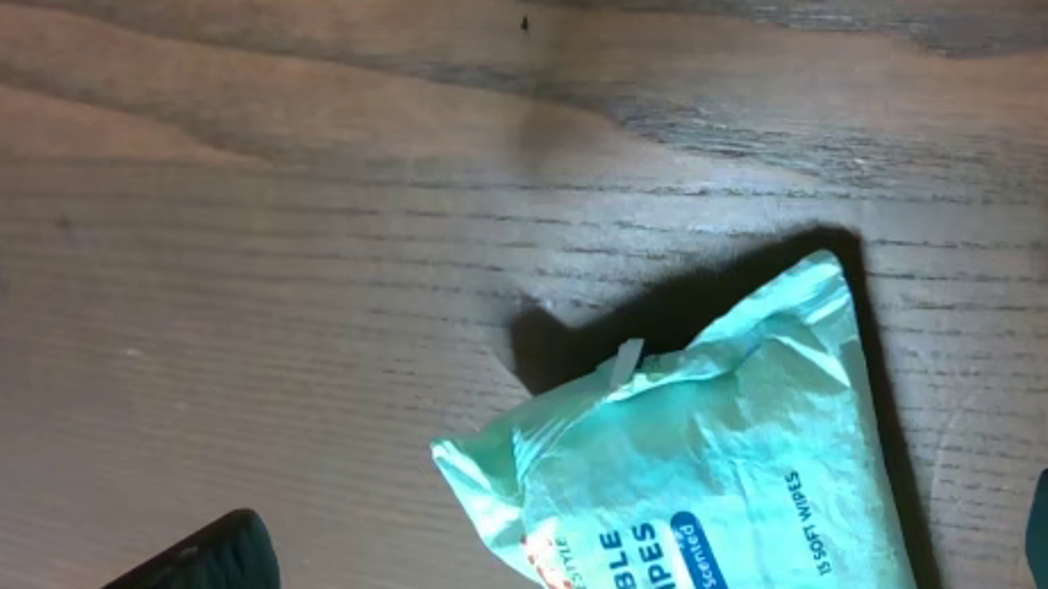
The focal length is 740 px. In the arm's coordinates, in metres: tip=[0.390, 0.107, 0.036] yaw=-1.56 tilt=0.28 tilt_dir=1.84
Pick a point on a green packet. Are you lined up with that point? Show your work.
Green packet: pixel (674, 490)
Going straight down, the gripper lands at: (673, 429)
Error right in the image ≈ 0.002 m
Error up in the image ≈ -0.008 m
Image right, in the arm's axes = (cos(yaw), sin(yaw)) = (cos(-1.56), sin(-1.56)) = (0.011, -1.000)
Image up, in the arm's axes = (-sin(yaw), cos(yaw)) = (1.000, 0.011)
Move = error right × image right + error up × image up = 0.002 × (0.011, -1.000) + (-0.008) × (1.000, 0.011) = (-0.008, -0.002) m
New position = tip + move = (0.390, 0.107) + (-0.008, -0.002) = (0.382, 0.105) m
Distance to move = √((-0.008)² + (-0.002)²) = 0.008 m
Lined up (within 0.02 m)? 0.008 < 0.02, so yes
